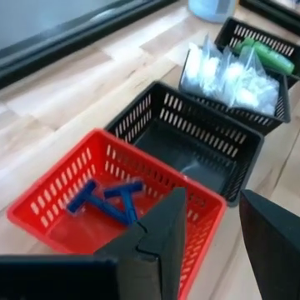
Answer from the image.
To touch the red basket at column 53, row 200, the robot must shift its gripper 13.7 cm left, 7.2 cm down and 12.2 cm forward.
